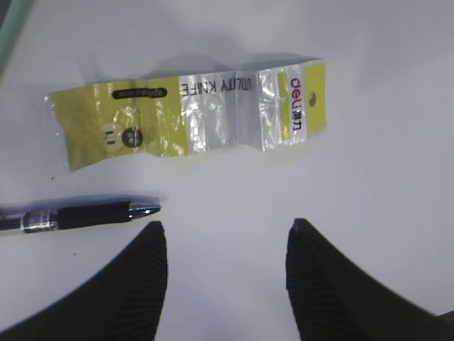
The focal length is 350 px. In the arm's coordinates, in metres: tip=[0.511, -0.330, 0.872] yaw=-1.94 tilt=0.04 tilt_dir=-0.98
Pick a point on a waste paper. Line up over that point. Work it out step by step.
Waste paper: pixel (191, 113)
Going straight down, the gripper lands at: (218, 150)
Offset right in the picture ≈ -0.014 m
Offset up in the picture ≈ 0.025 m
Picture right, in the arm's axes = (cos(yaw), sin(yaw)) = (cos(-1.94), sin(-1.94)) = (-0.361, -0.933)
Picture up, in the arm's axes = (-sin(yaw), cos(yaw)) = (0.933, -0.361)
Move = offset right × picture right + offset up × picture up = -0.014 × (-0.361, -0.933) + 0.025 × (0.933, -0.361) = (0.028, 0.004) m
Goal = tip + move = (0.511, -0.330) + (0.028, 0.004) = (0.539, -0.326) m
Length of the move = √(0.028² + 0.004²) = 0.028 m
Lined up already (within 0.02 m)? 0.028 ≥ 0.02, so no
